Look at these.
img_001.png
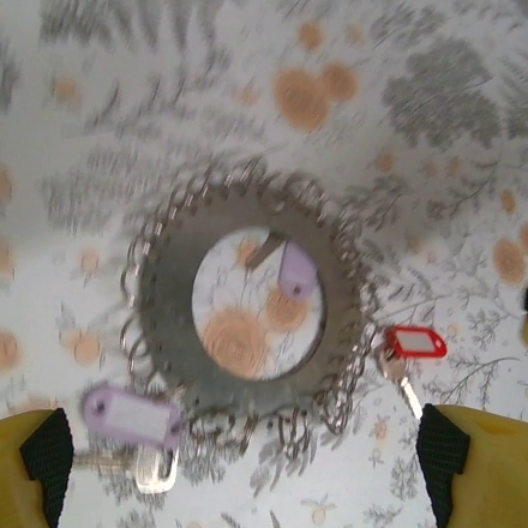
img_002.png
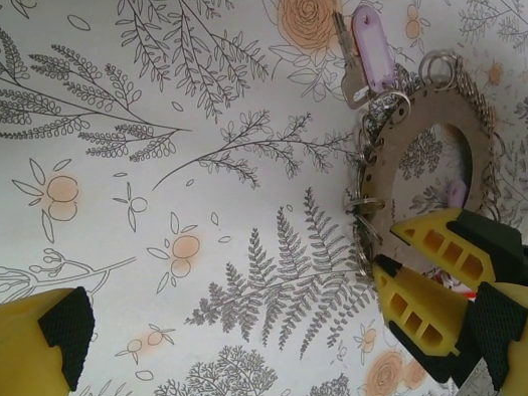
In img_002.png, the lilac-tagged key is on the right.
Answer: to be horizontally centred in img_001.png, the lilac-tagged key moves right.
